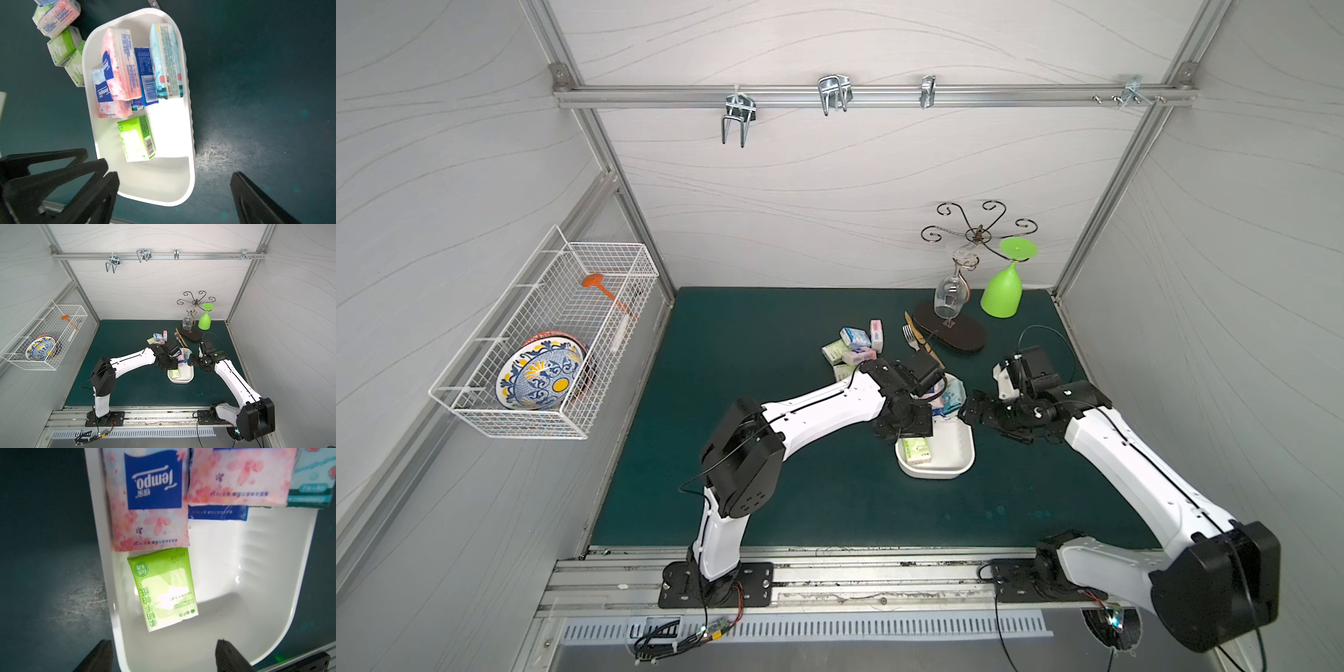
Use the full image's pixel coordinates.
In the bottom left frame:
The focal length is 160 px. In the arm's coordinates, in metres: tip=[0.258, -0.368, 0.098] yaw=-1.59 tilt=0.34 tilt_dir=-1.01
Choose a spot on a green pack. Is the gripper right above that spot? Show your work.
Green pack: at (162, 588)
Spot straight below the gripper: (148, 605)
Gap right in the image ≈ 0.012 m
Gap up in the image ≈ 0.013 m
Image right, in the arm's axes = (cos(yaw), sin(yaw)) = (cos(-1.59), sin(-1.59)) = (-0.019, -1.000)
Image up, in the arm's axes = (-sin(yaw), cos(yaw)) = (1.000, -0.019)
Move = gap right * image right + gap up * image up = 0.012 * (-0.019, -1.000) + 0.013 * (1.000, -0.019) = (0.013, -0.012) m
New position = tip + move = (0.258, -0.368) + (0.013, -0.012) = (0.271, -0.380) m
Distance to move = sqrt(0.013^2 + (-0.012)^2) = 0.018 m
Lined up (within 0.02 m)? 0.018 < 0.02, so yes
